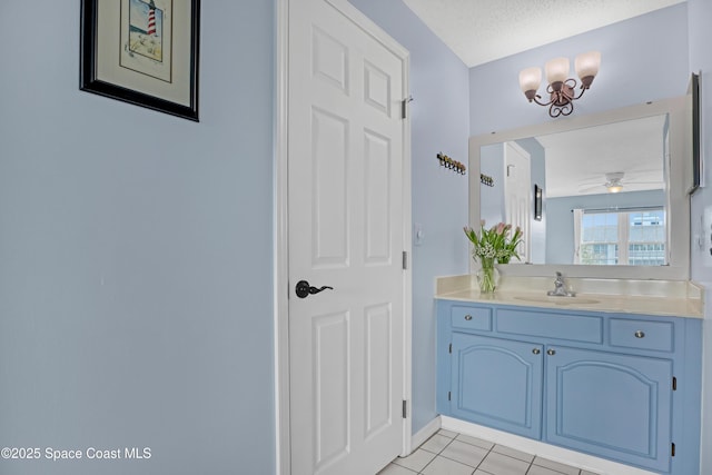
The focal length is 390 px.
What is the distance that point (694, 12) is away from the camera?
6.61 ft

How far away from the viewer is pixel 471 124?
2.94 m

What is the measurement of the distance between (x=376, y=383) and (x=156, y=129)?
1475 mm

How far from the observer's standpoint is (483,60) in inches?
111

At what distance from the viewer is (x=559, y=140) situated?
2.61 metres

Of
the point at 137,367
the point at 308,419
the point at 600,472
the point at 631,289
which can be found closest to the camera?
the point at 137,367

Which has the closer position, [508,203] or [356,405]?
[356,405]

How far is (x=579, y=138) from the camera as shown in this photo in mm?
2533

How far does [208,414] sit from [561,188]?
2429mm

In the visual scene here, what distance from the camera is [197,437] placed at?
1.15m

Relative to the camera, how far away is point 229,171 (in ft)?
4.10

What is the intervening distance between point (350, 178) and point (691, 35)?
207 cm

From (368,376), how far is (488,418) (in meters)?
0.90

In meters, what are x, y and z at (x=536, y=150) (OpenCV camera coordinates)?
(1.25, -0.60, 2.68)

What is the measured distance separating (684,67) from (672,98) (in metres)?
0.17

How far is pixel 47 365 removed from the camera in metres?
0.86

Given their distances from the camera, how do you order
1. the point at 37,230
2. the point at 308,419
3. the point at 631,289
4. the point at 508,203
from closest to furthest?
the point at 37,230, the point at 308,419, the point at 631,289, the point at 508,203

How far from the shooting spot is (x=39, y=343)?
85 cm

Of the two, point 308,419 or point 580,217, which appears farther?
point 580,217

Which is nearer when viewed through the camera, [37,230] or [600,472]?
[37,230]

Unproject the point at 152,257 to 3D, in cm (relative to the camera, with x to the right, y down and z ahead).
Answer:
(-55, 5, 104)

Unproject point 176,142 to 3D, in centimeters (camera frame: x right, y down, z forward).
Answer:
(-51, -27, 110)

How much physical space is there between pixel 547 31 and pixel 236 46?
211cm
